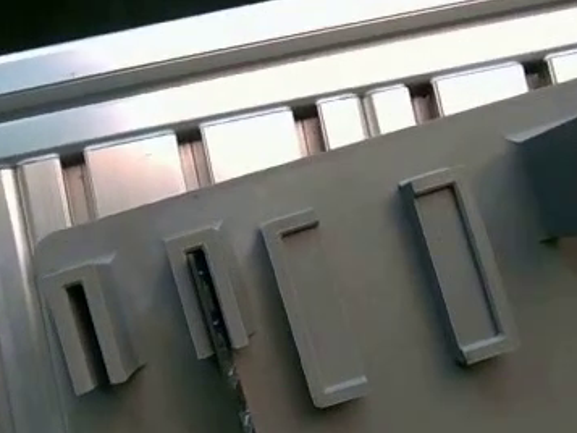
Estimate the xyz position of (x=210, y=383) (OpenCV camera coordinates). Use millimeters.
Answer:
(-25, 53, 201)

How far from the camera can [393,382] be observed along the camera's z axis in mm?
208

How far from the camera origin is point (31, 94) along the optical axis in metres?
0.206

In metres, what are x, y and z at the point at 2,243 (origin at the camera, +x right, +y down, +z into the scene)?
(-0.094, 0.009, 0.202)

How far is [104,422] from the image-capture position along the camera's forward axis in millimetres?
197

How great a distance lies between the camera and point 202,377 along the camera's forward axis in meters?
0.201

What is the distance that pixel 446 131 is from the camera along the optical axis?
216 millimetres

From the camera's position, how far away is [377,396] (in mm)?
207

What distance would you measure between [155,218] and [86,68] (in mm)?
56

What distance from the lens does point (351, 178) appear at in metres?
0.210

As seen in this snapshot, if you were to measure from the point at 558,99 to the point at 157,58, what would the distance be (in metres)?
0.133

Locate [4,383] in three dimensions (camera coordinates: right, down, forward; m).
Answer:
(-0.093, 0.055, 0.198)

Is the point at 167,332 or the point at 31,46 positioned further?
the point at 31,46

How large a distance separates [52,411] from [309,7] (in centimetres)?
15.8

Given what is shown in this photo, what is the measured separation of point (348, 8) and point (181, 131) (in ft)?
0.227

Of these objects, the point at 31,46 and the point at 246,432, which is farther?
the point at 31,46

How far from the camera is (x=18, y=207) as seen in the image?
204 mm

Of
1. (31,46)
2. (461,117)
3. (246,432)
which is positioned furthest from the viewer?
(31,46)

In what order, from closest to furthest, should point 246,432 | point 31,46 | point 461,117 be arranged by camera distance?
point 246,432, point 461,117, point 31,46

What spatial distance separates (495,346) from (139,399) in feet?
0.365

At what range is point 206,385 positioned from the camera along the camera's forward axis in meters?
0.201

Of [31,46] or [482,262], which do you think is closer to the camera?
[482,262]

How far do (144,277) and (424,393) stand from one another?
0.097 metres
